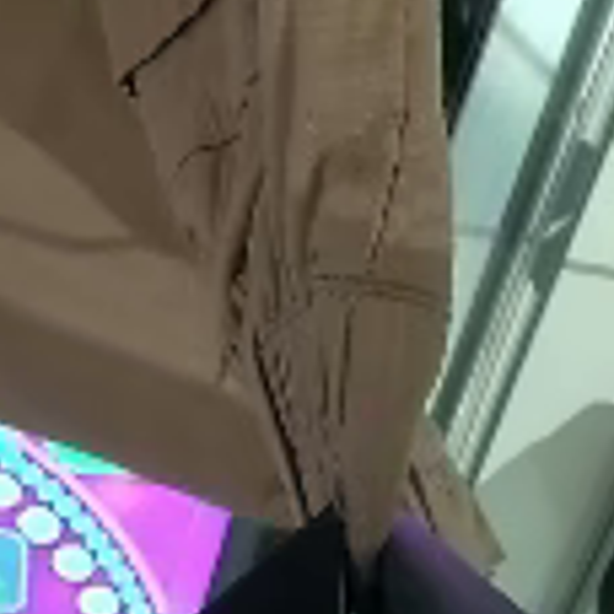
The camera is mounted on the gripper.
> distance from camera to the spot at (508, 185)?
roughly 41.6 cm
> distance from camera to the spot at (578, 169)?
roughly 41.3 cm
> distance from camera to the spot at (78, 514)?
roughly 47.9 cm
